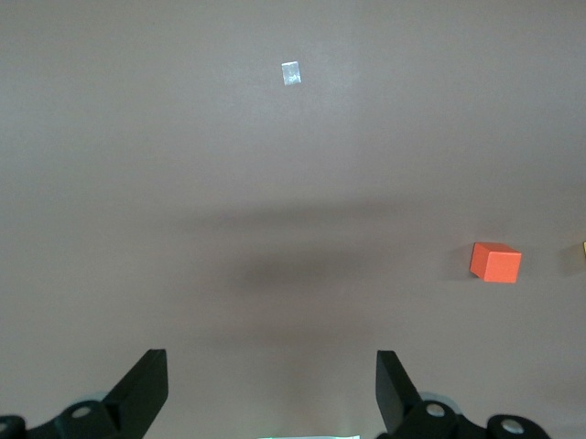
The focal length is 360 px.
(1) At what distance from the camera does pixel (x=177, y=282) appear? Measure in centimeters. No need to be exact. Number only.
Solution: 59
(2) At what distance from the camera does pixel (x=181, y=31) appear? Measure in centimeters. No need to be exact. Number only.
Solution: 50
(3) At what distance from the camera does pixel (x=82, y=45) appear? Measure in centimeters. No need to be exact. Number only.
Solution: 50
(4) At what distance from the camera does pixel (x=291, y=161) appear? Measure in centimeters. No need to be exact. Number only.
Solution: 54
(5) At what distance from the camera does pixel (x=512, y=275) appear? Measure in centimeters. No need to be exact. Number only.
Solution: 53
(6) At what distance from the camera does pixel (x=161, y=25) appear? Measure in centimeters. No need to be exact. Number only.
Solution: 50
